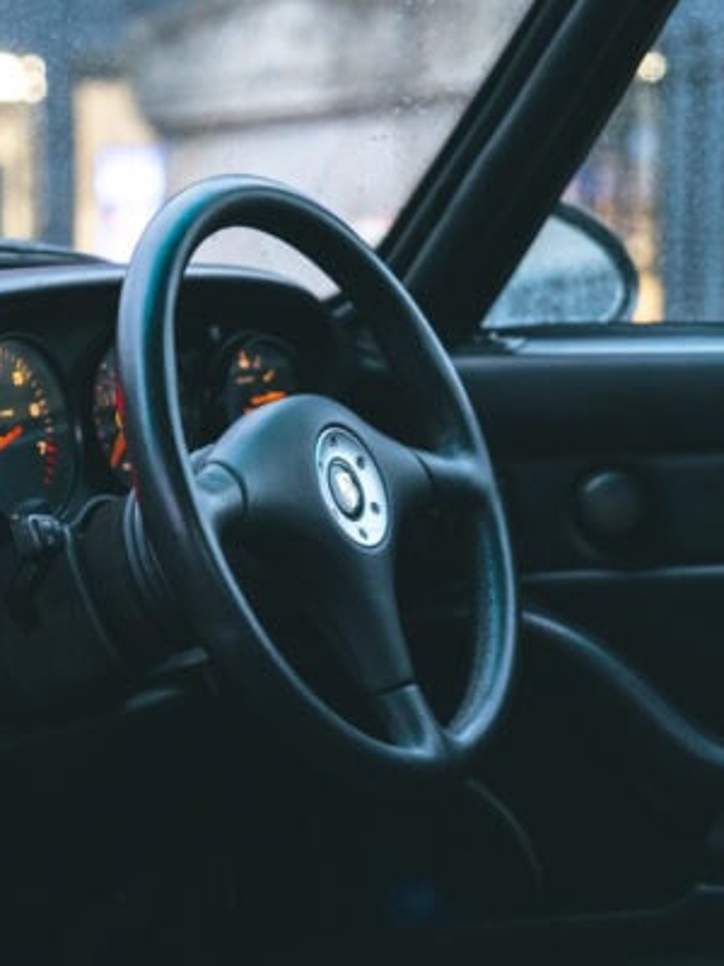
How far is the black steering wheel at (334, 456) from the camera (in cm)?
178.0
